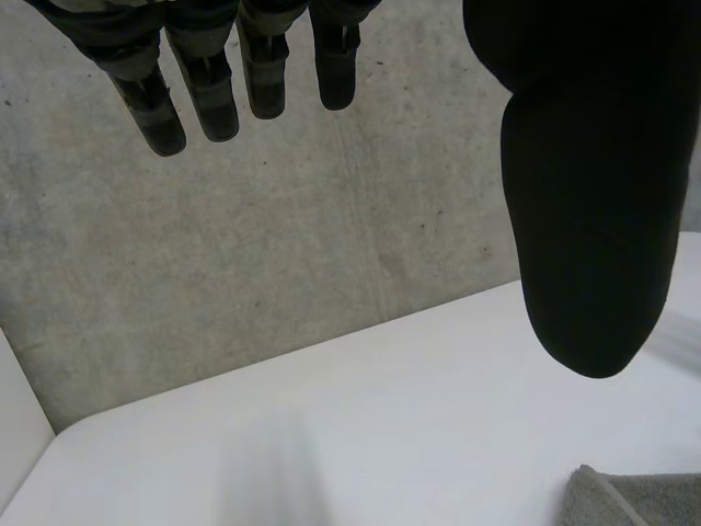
The distance from the camera to the surface at 551,423 comes out to 0.44 metres.
The z-distance from the camera to the surface at 404,49 is 0.68 metres.
The surface at 45,282 is at a depth of 0.63 metres.
The surface at 341,353 is at a depth of 0.71 metres.
